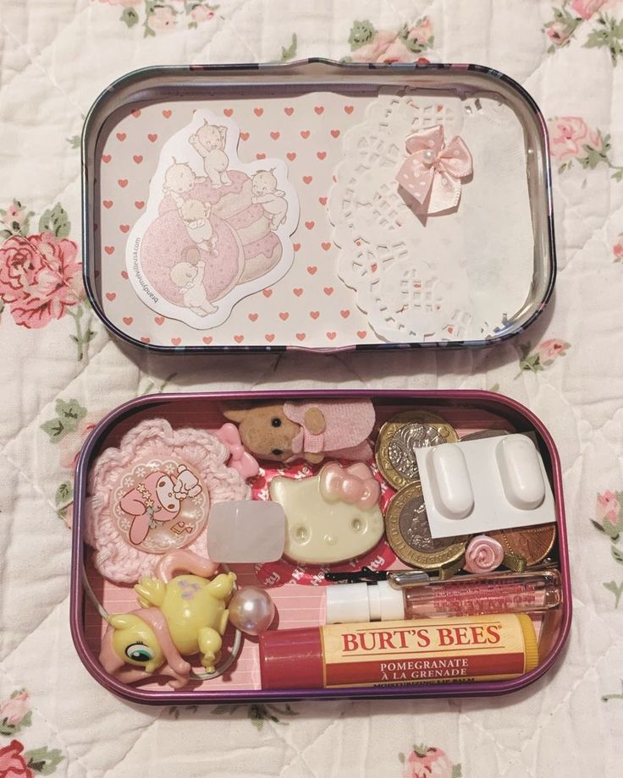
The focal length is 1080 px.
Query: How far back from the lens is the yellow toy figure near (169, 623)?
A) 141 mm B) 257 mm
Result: B
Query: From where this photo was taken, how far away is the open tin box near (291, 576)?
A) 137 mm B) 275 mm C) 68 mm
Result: B
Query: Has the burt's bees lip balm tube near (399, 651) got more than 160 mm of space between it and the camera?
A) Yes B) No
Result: A
